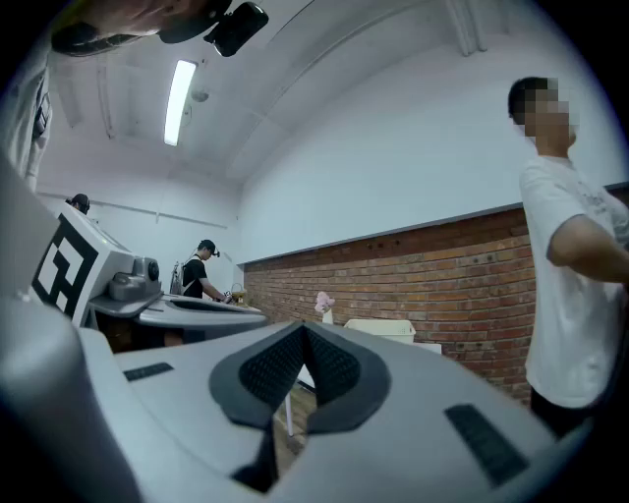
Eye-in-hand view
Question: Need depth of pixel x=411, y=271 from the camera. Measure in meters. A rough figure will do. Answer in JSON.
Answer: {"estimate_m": 0.8}

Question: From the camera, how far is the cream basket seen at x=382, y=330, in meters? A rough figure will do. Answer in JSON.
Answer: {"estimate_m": 0.8}

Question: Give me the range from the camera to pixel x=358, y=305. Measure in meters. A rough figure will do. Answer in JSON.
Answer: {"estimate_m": 1.0}

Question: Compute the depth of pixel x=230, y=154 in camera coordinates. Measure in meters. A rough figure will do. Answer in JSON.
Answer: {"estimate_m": 2.1}

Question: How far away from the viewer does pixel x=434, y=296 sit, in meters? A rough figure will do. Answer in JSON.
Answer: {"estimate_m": 0.7}

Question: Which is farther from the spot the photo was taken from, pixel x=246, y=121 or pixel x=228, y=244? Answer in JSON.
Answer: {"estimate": "pixel x=228, y=244"}

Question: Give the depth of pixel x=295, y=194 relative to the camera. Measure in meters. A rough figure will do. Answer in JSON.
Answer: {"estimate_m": 1.5}

